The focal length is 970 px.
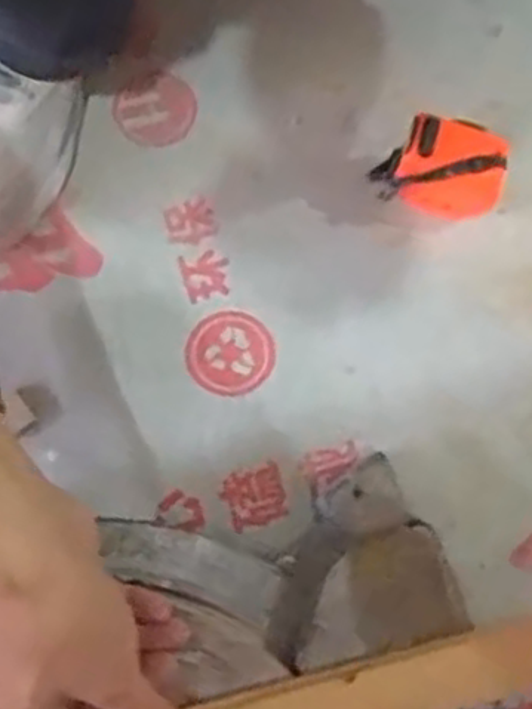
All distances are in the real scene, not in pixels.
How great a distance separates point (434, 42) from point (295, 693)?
432mm

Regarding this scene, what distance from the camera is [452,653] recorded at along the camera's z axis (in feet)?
1.48

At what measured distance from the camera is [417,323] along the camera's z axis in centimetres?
61.2

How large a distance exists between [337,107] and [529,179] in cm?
13.1

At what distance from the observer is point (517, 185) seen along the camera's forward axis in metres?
0.63

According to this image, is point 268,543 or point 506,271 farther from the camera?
point 506,271

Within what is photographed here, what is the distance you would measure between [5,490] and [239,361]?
253mm

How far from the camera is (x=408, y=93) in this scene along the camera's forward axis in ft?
2.11

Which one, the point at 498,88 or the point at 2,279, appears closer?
the point at 2,279

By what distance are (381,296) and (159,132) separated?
0.580 ft

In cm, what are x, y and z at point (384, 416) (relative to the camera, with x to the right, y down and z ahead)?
(7.2, 3.8, 59.5)

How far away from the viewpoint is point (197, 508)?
0.57 m

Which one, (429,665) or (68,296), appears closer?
(429,665)

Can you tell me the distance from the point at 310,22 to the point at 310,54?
0.02 m

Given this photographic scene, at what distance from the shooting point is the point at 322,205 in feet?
2.05

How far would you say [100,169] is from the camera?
61.7cm

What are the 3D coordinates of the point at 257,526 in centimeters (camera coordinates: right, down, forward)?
(-0.5, 10.1, 56.6)

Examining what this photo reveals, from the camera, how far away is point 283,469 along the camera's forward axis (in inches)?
22.79

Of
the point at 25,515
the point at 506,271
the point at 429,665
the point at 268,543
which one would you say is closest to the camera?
the point at 25,515

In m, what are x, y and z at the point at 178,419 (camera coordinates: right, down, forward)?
(-0.053, 0.039, 0.584)

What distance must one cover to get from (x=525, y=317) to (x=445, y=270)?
0.06 m

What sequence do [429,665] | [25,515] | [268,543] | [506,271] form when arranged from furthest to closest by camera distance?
[506,271]
[268,543]
[429,665]
[25,515]

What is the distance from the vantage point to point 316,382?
596 millimetres
